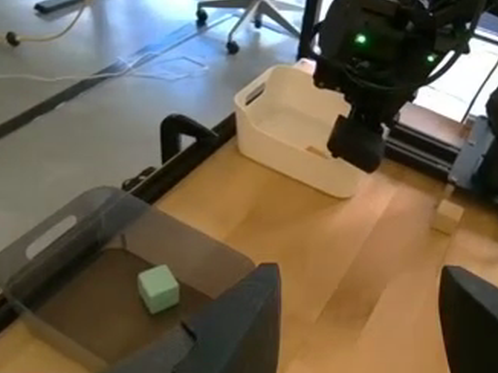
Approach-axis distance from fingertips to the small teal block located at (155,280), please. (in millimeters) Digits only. 334
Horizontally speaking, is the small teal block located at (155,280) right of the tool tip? no
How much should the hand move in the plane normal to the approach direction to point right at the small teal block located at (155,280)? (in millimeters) 171 left, 181 down
